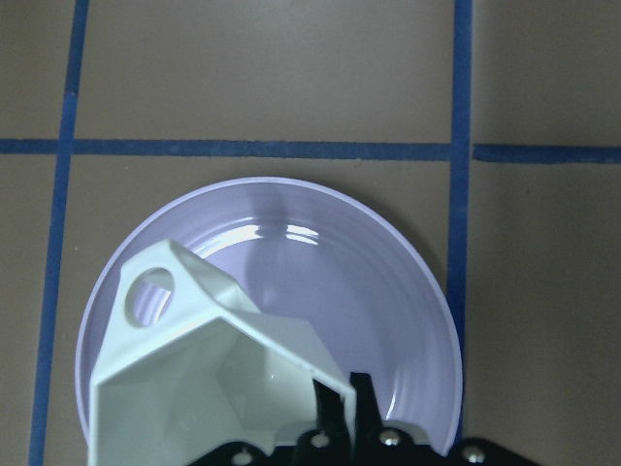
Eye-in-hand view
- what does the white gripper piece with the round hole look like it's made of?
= white plastic
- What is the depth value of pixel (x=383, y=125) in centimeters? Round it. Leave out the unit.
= 25
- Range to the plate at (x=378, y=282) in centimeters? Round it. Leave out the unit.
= 24
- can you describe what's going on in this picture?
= a gripper with a white finger and some black parts with screws is hovering over a round, pale plate. the plate sits on a tan or brownish surface marked with a grid of blue lines. nothing else seems to be on the surface.
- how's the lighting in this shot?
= fairly dim, with some glare on the plate
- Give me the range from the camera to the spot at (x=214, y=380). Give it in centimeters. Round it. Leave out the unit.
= 22
